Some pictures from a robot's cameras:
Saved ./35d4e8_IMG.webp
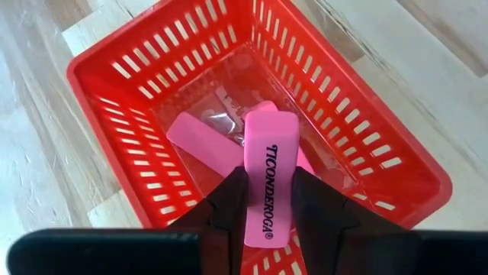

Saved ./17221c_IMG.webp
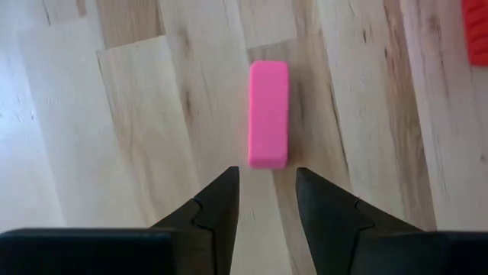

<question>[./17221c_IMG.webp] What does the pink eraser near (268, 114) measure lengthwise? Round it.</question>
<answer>It comes to about 6 cm.</answer>
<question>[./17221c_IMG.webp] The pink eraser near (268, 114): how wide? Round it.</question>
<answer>Best guess: 2 cm.</answer>
